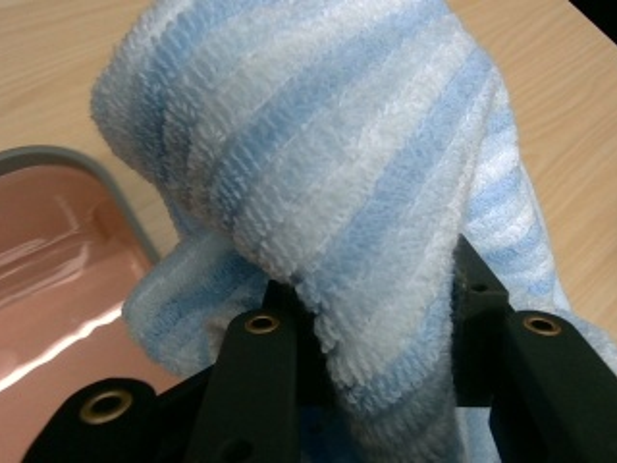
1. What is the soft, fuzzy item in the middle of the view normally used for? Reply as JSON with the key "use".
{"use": "drying or wiping things"}
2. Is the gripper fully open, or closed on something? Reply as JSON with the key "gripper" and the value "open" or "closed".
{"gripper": "closed"}
3. So how far away from us is the point at <481, 24> in this picture?
43.5 centimetres.
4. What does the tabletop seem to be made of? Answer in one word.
Wood
